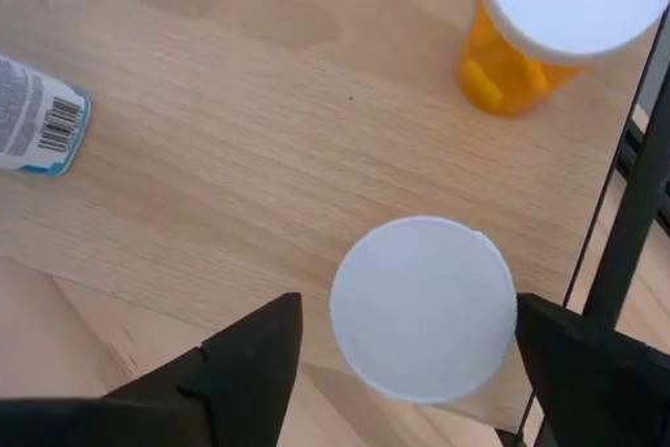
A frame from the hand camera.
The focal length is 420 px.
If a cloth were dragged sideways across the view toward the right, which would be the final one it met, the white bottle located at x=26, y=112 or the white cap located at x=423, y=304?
the white cap

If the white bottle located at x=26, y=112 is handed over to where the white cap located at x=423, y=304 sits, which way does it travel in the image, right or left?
right

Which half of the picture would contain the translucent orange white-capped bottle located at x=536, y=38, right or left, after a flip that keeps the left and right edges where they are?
right

